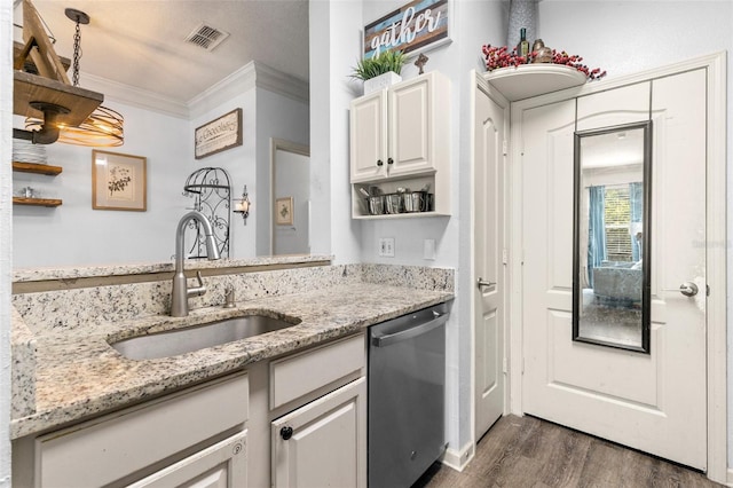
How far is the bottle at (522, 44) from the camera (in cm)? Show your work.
Endpoints: (523, 27), (523, 57)
Real size ≈ 17.4 cm
Size in the image = 57 - 27 = 30 px
Focal length ≈ 360 px
Distance from the camera = focal length · real size / size in the image = 360 · 17.4 / 30 = 208.8 cm
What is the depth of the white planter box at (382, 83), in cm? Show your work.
Endpoints: (363, 91), (401, 76)
Real size ≈ 22.1 cm
Size in the image = √((401 - 363)² + (91 - 76)²) = 41 px
Distance from the camera = focal length · real size / size in the image = 360 · 22.1 / 41 = 194.0 cm
